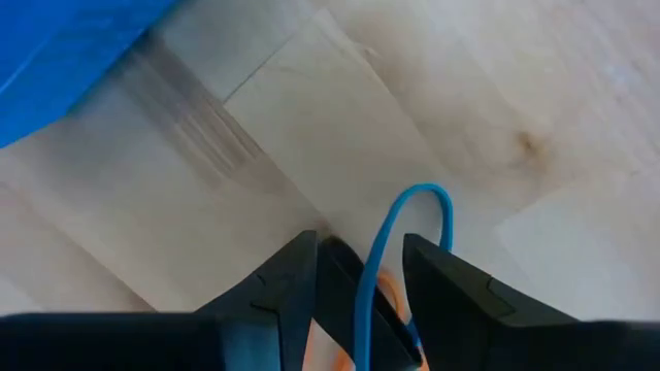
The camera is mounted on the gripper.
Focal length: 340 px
Your fingertips get to the blue basket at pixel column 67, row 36 if you move the hand 6.4 cm to the left, 6.0 cm up and 2.3 cm back.
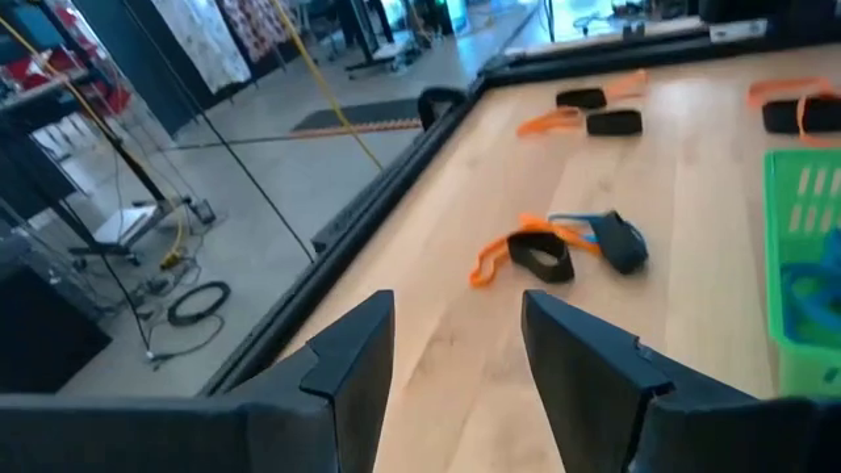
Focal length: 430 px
Your fingertips get to the green basket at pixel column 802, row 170 if you move the hand 21.1 cm to the right, 1.0 cm up and 15.0 cm forward.
